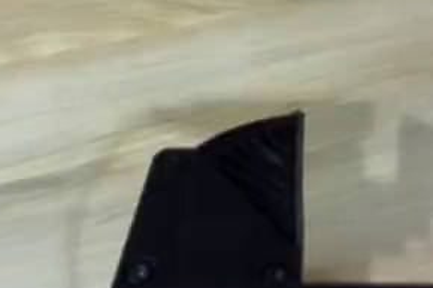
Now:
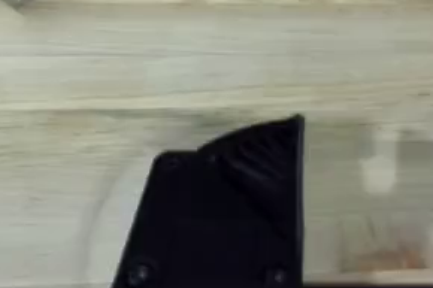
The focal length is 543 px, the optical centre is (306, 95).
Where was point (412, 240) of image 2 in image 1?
[310, 260]
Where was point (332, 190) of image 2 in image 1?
hidden
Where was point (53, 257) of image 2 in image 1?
out of view
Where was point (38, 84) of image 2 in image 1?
out of view
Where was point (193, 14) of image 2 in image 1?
[24, 72]
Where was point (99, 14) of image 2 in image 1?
out of view
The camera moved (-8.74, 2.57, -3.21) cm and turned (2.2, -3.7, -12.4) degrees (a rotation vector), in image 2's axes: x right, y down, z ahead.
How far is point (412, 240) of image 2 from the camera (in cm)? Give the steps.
In image 1: (310, 260)
Lens distortion: small
Without the rotation = (310, 260) rotated by (-2.2, 3.7, 12.4) degrees = (307, 284)
Parallax in x = 307 - 412 = -105 px
Pixels from centre = 307 - 306 = 1 px
Depth = (focal length · move right - pixels from centre · move ahead) / parallax = (543 · (-8.74) - 1 · (-3.21)) / (-105) = (-4745.82 - (-3.21)) / (-105) = -4742.61 / (-105) = 45.2 cm
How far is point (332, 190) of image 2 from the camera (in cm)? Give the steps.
In image 1: hidden, so can't triangulate
Depth by eye ≈ 45.5 cm
